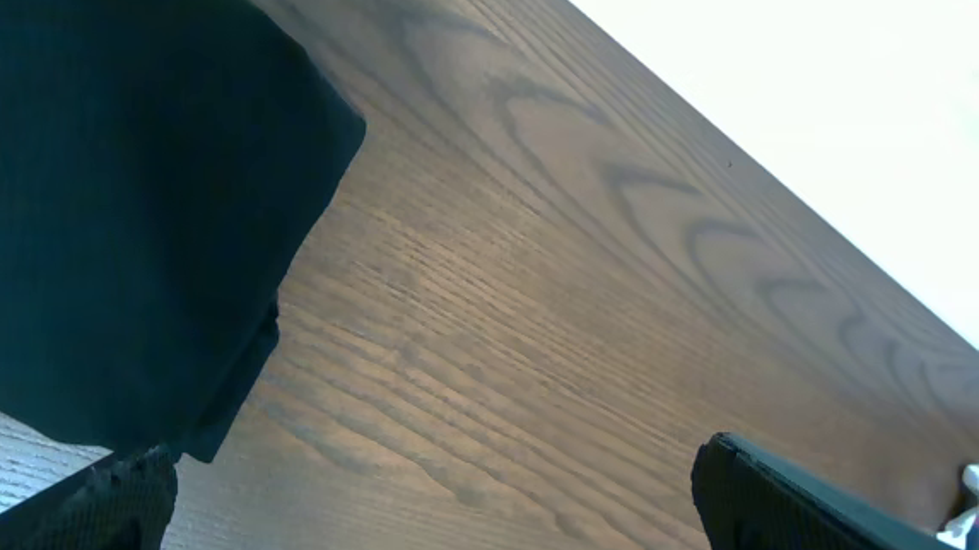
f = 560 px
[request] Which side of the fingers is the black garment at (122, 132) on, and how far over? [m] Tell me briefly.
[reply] 0.128 m to the left, approximately.
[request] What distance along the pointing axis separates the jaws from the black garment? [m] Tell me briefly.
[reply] Roughly 0.156 m ahead of the tips.
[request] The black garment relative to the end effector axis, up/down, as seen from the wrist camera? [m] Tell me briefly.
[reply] 0.023 m up in the wrist view.
